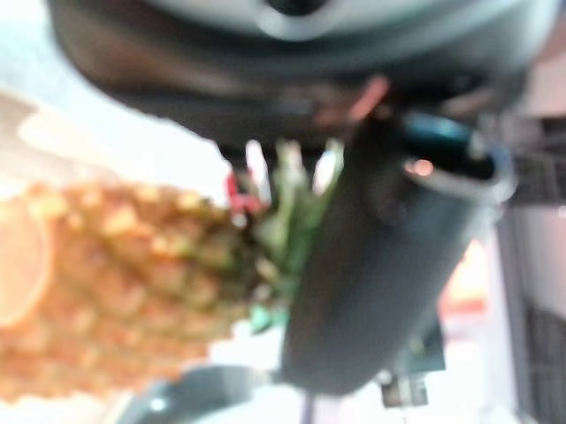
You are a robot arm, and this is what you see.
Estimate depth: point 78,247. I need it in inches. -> Approx. 3.5 in.
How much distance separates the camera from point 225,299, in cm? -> Approx. 9.8 cm.
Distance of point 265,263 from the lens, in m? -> Approx. 0.099 m.
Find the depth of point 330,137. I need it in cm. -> Approx. 7.0 cm.
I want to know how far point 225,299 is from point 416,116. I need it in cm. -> Approx. 8.3 cm.
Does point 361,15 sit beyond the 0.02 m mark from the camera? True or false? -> True.
